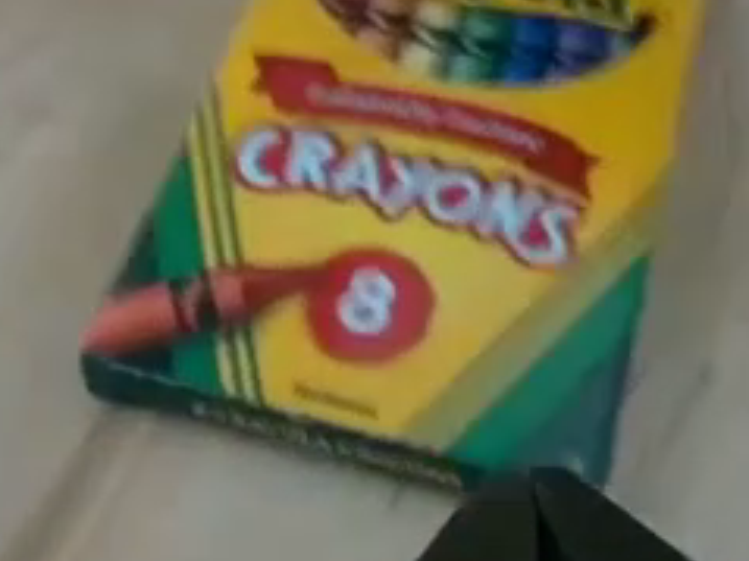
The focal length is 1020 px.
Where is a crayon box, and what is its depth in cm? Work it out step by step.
Location: (377, 302)
Edges: (193, 122), (650, 230)
Size in pixels = sqrt((650 - 193)^2 + (230 - 122)^2) = 470 px
Real size ≈ 6.2 cm
Depth = focal length * real size / size in pixels = 1020 * 6.2 / 470 = 13.5 cm
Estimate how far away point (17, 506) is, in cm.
13.3
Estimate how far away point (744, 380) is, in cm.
14.8
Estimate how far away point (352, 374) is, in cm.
11.9
